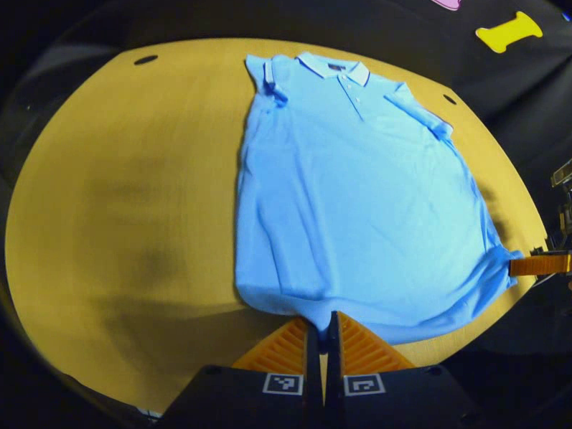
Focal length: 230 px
the yellow table seen at column 138, row 186 depth (from camera): 19.5 cm
Euclidean the light blue polo shirt seen at column 354, row 194–the yellow table seen at column 138, row 186: 22.3 cm
direct distance the surface at column 390, row 275–the surface at column 354, row 352: 13.2 cm
range the surface at column 334, row 101 to the surface at column 500, row 134: 76.3 cm
the light blue polo shirt seen at column 354, row 194 range from camera: 23.5 cm
estimated depth of the surface at column 417, row 141: 31.7 cm
farther target (the surface at column 336, row 369, the surface at column 500, row 134): the surface at column 500, row 134
farther target (the surface at column 354, row 352, the surface at column 390, row 275): the surface at column 390, row 275
